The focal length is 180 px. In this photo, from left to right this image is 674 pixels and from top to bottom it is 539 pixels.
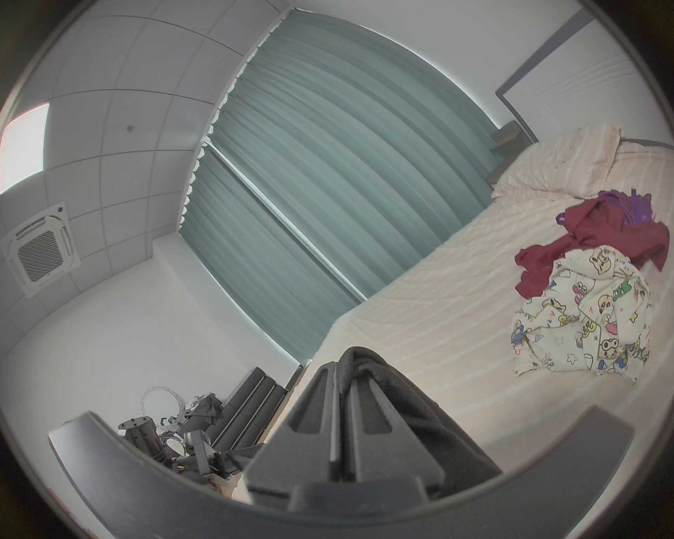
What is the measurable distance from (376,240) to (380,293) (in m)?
0.451

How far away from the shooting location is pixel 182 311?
2021 millimetres

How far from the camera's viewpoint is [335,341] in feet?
3.919

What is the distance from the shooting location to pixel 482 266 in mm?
574

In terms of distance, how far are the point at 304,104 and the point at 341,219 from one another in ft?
3.525

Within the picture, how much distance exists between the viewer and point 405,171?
3.936 ft

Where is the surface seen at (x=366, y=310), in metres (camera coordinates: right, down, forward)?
(0.207, 0.278, 1.215)

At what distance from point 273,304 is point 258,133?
74.95 inches

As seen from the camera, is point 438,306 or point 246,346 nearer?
point 438,306

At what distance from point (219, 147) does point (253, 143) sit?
532 mm

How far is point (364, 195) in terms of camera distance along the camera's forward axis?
1.370 m

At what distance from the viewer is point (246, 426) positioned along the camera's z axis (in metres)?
1.523

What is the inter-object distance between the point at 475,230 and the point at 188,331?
10.196 feet

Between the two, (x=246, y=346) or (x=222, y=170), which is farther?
(x=246, y=346)

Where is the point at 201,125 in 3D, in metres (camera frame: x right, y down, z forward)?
(-1.538, -1.641, 1.418)

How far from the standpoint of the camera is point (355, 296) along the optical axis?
1.732 m

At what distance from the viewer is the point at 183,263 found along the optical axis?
7.220 feet

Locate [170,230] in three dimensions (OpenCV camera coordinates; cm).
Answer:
(-263.5, -62.4, 223.5)

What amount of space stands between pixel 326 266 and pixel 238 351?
1.677 metres

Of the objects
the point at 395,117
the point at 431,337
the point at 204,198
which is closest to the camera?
the point at 431,337

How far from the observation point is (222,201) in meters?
1.838

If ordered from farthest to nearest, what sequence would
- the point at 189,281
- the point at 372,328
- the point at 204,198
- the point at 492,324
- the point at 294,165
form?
the point at 189,281
the point at 204,198
the point at 294,165
the point at 372,328
the point at 492,324

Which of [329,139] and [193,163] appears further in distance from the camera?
[193,163]
